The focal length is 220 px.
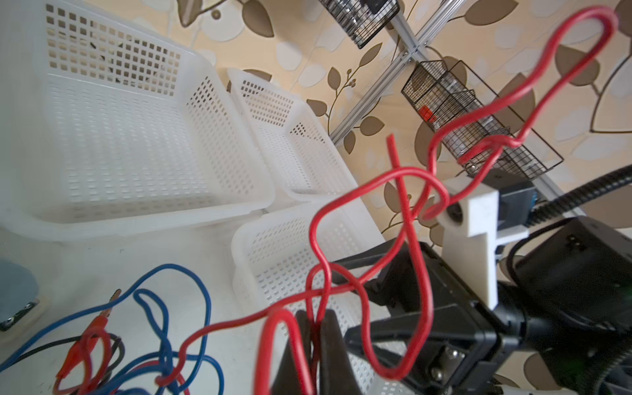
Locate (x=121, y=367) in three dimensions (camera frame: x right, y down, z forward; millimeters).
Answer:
(-196, 161, 223)

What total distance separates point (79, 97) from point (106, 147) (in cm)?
9.4

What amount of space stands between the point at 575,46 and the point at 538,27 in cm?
9.1

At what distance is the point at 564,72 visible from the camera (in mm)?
514

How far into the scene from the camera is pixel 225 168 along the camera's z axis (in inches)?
15.80

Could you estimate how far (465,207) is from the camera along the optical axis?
0.137 meters

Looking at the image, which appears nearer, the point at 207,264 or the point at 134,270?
the point at 134,270

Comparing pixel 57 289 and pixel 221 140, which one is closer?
pixel 57 289

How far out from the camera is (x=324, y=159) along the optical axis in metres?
0.612

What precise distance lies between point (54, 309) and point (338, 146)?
85.7 cm

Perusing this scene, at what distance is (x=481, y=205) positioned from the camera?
13.3cm

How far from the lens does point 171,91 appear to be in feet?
1.485

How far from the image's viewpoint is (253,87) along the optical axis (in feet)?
1.799

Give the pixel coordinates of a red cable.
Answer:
[423,290]

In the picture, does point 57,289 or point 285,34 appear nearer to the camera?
point 57,289

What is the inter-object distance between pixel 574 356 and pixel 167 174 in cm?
50.6

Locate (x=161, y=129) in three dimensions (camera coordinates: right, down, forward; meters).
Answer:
(-0.281, -0.115, 0.402)

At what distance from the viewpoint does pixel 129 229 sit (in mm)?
202
